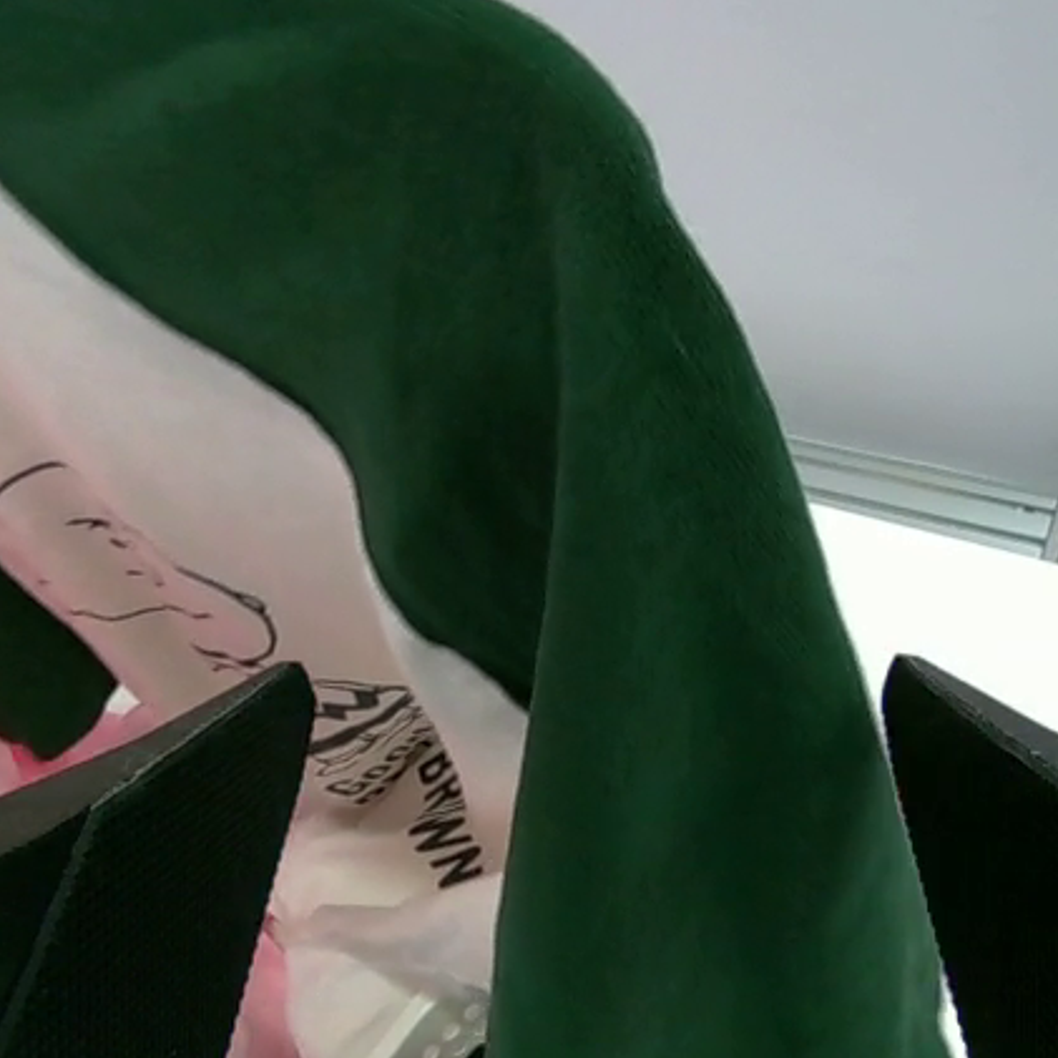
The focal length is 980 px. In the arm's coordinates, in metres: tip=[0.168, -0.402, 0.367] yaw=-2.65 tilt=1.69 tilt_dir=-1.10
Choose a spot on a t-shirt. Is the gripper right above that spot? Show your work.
T-shirt: at (621, 586)
Going straight down, the gripper lands at: (592, 684)
Gap right in the picture ≈ 0.008 m
Gap up in the picture ≈ -0.006 m, after correcting for the viewing angle (in raw pixels, the point is above the landing spot)
Picture right, in the arm's axes = (cos(yaw), sin(yaw)) = (cos(-2.65), sin(-2.65)) = (-0.882, -0.472)
Picture up, in the arm's axes = (-sin(yaw), cos(yaw)) = (0.472, -0.882)
Move = gap right × picture right + gap up × picture up = 0.008 × (-0.882, -0.472) + (-0.006) × (0.472, -0.882) = (-0.010, 0.002) m
New position = tip + move = (0.168, -0.402) + (-0.010, 0.002) = (0.158, -0.400) m
Length of the move = √((-0.010)² + 0.002²) = 0.010 m
Lined up (within 0.02 m)? 0.010 < 0.02, so yes
